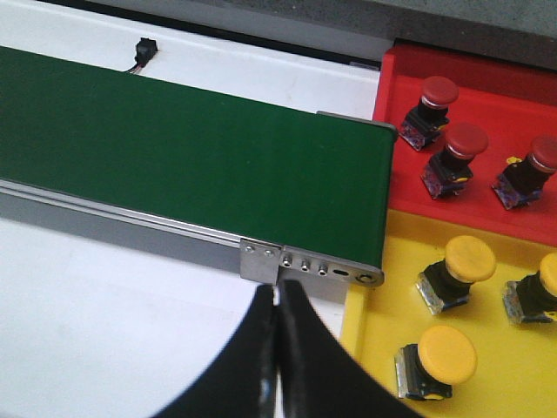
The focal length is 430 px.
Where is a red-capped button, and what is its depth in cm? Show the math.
Location: (439, 91)
Edge pixels: (422, 91), (458, 91)
Apparent size = 458 - 422 = 36 px
Physical size ≈ 3.5 cm
Depth = focal length · physical size / apparent size = 430 · 3.5 / 36 = 41.8 cm
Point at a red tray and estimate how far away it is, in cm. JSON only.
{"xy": [509, 99], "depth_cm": 53.6}
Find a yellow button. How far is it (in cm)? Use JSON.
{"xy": [446, 350], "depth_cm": 28.3}
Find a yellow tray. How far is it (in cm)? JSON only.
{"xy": [387, 317], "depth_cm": 37.2}
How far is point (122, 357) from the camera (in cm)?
34.3
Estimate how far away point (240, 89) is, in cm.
52.7
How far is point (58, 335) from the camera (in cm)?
34.9
